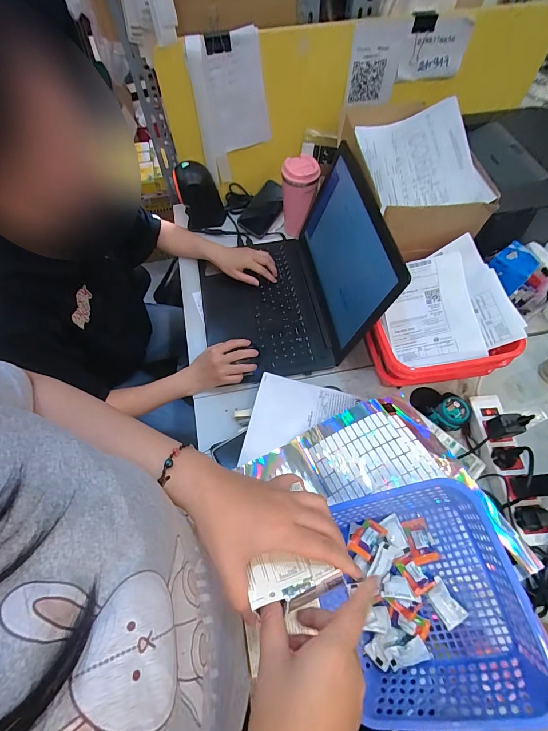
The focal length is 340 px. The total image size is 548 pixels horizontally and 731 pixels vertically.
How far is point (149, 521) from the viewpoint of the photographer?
227 mm

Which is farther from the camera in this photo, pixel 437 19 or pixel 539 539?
pixel 437 19

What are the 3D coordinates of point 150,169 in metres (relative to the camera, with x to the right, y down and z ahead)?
(-0.547, -0.868, 1.513)

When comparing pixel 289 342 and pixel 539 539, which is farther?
pixel 289 342

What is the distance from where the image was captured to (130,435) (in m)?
0.332

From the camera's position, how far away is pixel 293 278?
82.5 cm

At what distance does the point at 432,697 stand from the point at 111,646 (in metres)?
0.392

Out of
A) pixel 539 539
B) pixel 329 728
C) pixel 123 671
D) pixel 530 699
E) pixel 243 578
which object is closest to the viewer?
pixel 123 671

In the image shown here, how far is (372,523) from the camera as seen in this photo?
1.587 feet

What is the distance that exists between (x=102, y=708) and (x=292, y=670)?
0.131m

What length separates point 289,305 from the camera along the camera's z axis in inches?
30.80

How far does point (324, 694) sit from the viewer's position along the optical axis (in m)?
0.226

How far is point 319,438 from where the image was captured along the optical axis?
577 mm

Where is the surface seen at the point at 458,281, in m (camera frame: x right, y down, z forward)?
(0.344, -0.156, 0.638)

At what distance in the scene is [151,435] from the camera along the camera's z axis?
13.39 inches

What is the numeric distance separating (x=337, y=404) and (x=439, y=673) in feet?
1.275

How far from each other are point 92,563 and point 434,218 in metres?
0.683

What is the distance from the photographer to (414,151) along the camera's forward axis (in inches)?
29.08

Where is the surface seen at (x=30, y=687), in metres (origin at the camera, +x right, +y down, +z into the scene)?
(-0.106, 0.140, 0.149)

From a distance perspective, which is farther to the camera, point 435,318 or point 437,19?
point 437,19

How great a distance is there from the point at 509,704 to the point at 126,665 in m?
0.388

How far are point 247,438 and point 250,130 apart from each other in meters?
0.816

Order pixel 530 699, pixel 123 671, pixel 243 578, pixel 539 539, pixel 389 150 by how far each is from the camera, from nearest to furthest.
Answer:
1. pixel 123 671
2. pixel 243 578
3. pixel 530 699
4. pixel 539 539
5. pixel 389 150
